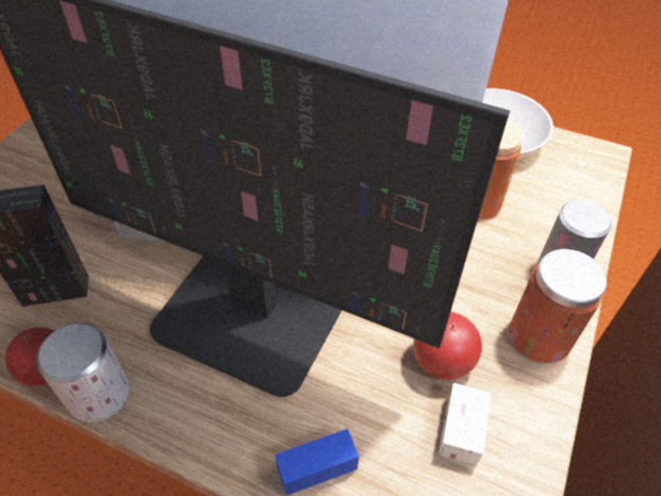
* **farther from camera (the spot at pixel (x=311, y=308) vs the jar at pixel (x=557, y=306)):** the spot at pixel (x=311, y=308)
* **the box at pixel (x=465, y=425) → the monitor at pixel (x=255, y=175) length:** 0.367 m
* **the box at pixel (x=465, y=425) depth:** 0.680 m
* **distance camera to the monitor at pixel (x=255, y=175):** 0.579 m
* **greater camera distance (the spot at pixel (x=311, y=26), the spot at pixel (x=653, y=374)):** the spot at pixel (x=653, y=374)
